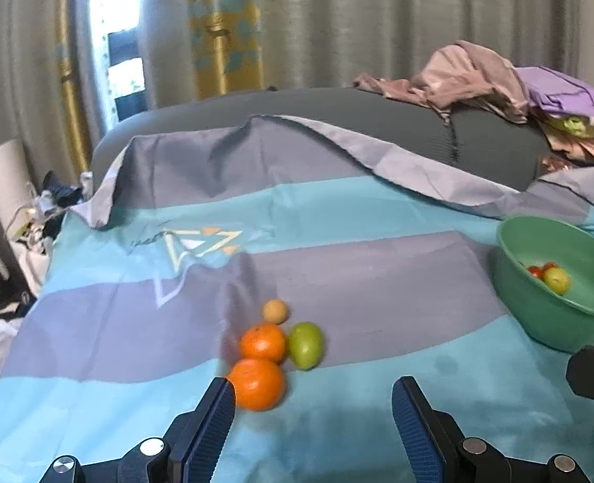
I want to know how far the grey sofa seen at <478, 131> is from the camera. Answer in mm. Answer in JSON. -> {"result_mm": 608}
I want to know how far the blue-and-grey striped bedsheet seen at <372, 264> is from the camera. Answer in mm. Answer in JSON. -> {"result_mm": 382}
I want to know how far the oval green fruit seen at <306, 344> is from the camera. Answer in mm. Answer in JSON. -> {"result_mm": 270}
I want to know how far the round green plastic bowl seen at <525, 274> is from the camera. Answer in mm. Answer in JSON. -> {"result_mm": 253}
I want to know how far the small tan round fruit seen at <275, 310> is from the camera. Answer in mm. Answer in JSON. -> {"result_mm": 324}
